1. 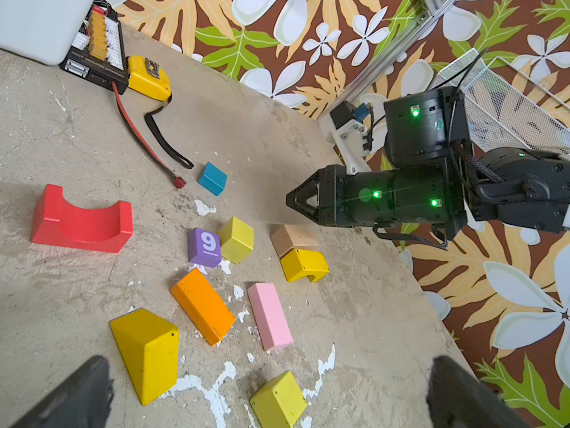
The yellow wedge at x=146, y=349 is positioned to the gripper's left.
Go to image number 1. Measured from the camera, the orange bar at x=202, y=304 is 10.9 inches away.
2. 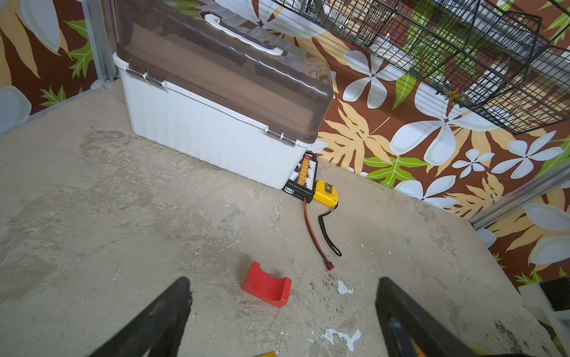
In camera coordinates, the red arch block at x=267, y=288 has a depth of 11.1 inches.
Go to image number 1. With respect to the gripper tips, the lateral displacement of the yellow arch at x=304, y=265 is 1.8 inches to the right.
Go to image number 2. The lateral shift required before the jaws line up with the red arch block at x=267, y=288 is 0.8 inches to the left.
